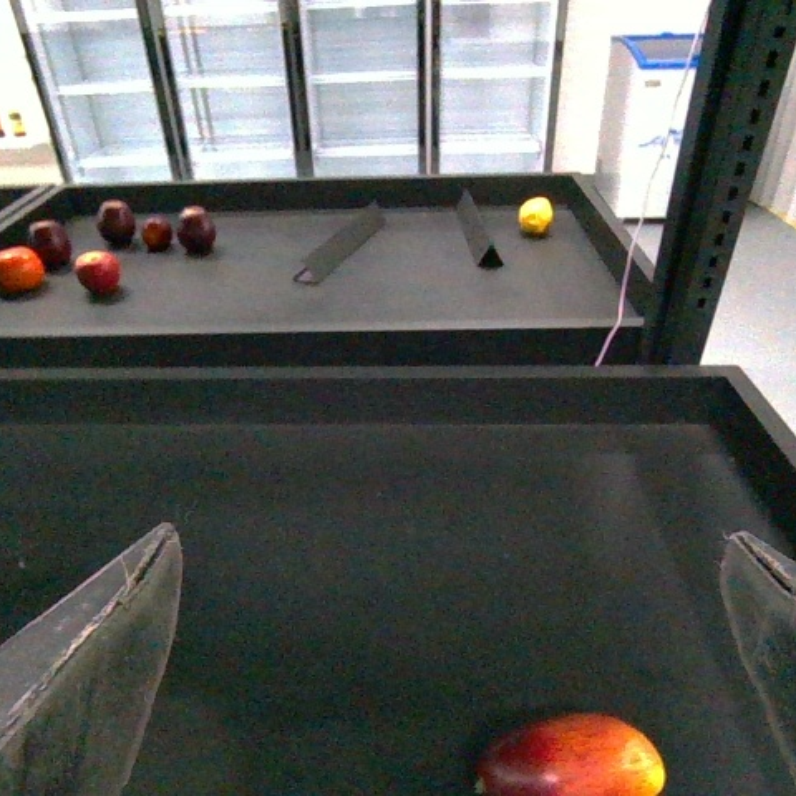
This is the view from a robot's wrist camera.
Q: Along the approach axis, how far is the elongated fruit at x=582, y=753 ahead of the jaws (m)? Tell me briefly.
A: 0.177 meters or so.
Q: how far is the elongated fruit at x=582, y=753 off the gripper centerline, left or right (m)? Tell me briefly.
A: 0.111 meters to the right, approximately.
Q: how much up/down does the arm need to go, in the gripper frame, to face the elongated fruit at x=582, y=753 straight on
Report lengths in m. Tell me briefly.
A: Just 0.334 meters down.
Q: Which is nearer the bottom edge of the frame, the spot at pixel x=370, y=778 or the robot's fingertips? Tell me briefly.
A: The spot at pixel x=370, y=778 is nearer the bottom of the frame than the robot's fingertips.
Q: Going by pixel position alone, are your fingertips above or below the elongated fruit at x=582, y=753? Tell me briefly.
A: In the picture, the fingertips are above the elongated fruit at x=582, y=753.
